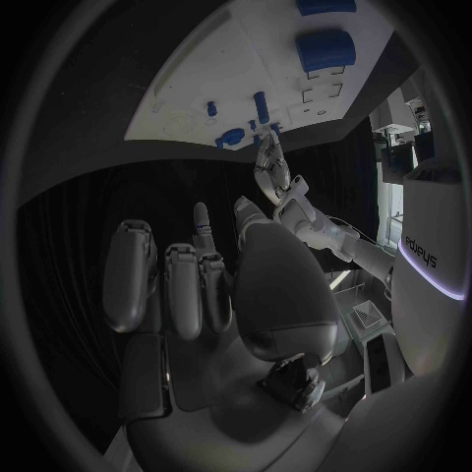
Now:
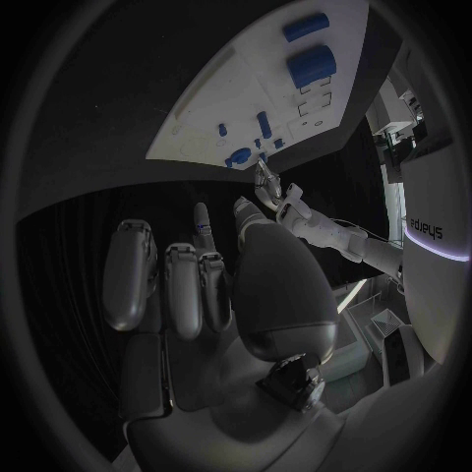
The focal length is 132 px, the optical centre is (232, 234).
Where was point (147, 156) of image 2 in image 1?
[126, 137]
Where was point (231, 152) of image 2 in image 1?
[222, 132]
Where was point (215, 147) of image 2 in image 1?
[204, 126]
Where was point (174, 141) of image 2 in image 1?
[155, 119]
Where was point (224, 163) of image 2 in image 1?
[214, 143]
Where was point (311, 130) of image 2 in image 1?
[312, 118]
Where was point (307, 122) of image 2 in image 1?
[309, 109]
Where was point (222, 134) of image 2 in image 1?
[211, 113]
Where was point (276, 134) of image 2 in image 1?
[274, 117]
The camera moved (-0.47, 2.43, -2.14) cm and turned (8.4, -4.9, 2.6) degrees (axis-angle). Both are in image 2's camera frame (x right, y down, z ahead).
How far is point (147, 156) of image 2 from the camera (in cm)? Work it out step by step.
In image 1: (126, 137)
Lens distortion: too large to triangulate
Depth by eye ≈ 21.3 cm
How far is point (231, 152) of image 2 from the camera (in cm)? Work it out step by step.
In image 1: (222, 132)
Lens distortion: too large to triangulate
Depth by eye ≈ 34.1 cm
